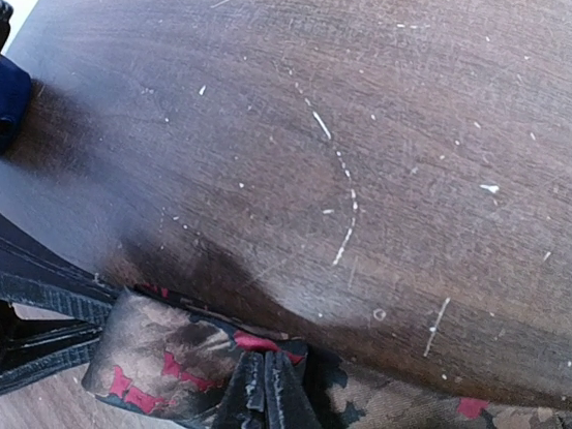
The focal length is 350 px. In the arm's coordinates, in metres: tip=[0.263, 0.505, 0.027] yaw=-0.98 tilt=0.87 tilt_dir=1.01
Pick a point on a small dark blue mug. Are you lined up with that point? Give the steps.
Small dark blue mug: pixel (1, 102)
Going straight down, the gripper lands at: (282, 361)
Error right in the picture ≈ -0.207 m
Error up in the picture ≈ 0.152 m
Picture right, in the arm's axes = (cos(yaw), sin(yaw)) = (cos(-0.98), sin(-0.98)) = (0.557, -0.830)
Picture up, in the arm's axes = (-sin(yaw), cos(yaw)) = (0.830, 0.557)
Move = error right · picture right + error up · picture up = -0.207 · (0.557, -0.830) + 0.152 · (0.830, 0.557) = (0.011, 0.256) m
Goal = tip + move = (0.263, 0.505) + (0.011, 0.256) = (0.274, 0.761) m
Distance to move = √(0.011² + 0.256²) = 0.256 m
Lined up (within 0.02 m)? 0.256 ≥ 0.02, so no
